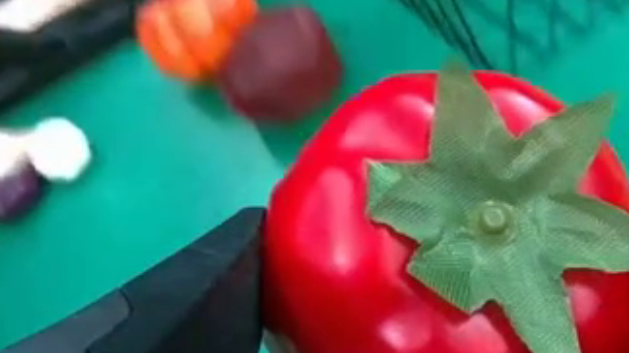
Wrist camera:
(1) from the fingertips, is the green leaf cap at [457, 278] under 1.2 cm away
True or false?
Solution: False.
